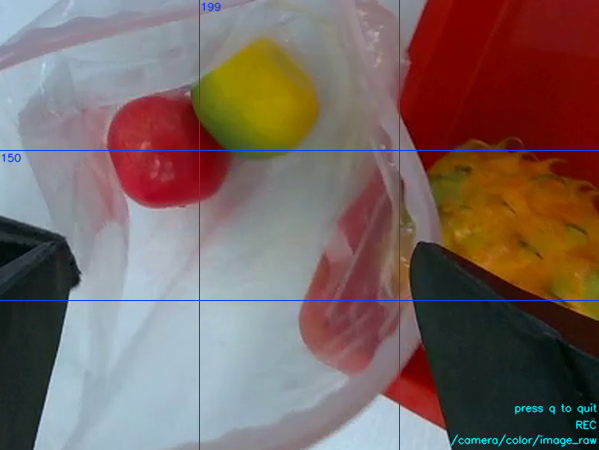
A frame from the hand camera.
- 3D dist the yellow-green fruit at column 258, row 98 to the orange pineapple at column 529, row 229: 0.155 meters
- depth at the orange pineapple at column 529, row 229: 0.246 meters
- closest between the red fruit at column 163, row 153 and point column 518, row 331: Point column 518, row 331
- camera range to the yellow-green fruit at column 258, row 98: 0.324 meters
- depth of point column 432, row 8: 0.288 meters
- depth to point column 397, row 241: 0.272 meters
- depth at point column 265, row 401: 0.388 meters
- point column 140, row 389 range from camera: 0.423 meters
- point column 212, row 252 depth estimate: 0.409 meters
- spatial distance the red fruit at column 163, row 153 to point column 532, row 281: 0.209 meters
